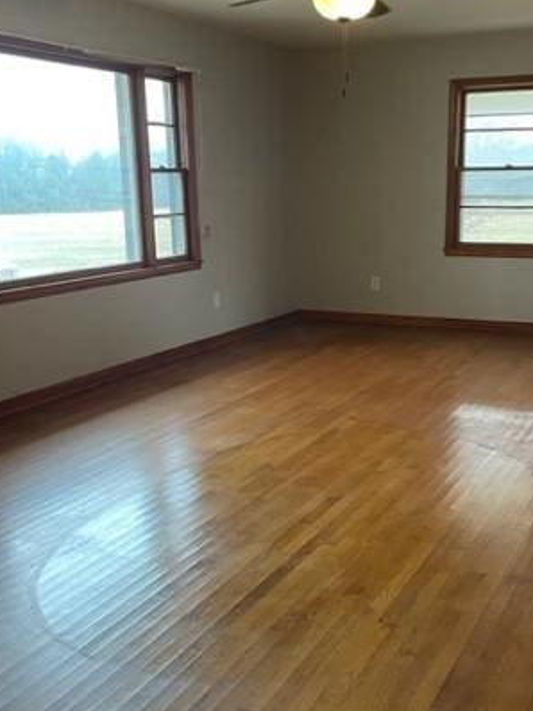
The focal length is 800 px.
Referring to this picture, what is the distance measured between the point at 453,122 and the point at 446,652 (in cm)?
568

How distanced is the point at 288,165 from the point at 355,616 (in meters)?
5.98

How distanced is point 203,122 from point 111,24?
3.99 ft

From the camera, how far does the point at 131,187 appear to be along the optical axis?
598 centimetres

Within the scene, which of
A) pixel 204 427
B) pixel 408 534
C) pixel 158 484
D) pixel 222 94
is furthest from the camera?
pixel 222 94

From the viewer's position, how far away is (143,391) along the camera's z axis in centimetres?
549

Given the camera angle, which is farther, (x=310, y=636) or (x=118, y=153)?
(x=118, y=153)

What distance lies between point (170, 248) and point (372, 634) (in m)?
4.46

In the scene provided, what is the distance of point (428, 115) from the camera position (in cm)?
717

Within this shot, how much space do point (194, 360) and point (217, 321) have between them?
616 millimetres

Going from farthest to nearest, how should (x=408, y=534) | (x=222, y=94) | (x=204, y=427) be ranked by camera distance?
(x=222, y=94), (x=204, y=427), (x=408, y=534)

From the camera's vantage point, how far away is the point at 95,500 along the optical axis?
362 cm

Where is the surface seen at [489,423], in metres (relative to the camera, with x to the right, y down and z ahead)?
(1.30, 0.40, 4.55)

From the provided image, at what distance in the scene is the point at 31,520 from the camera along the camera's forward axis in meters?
3.43

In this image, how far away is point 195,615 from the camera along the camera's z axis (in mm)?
2613

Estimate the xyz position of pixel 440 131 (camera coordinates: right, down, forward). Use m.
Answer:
(1.57, -2.00, 7.14)

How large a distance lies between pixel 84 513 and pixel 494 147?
16.7ft

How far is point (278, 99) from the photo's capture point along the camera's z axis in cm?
769

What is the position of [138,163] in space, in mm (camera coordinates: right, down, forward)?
(-919, -1386, 5962)

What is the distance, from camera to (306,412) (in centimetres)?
487

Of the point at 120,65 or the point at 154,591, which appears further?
the point at 120,65

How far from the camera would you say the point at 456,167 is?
710 centimetres

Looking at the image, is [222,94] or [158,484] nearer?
[158,484]
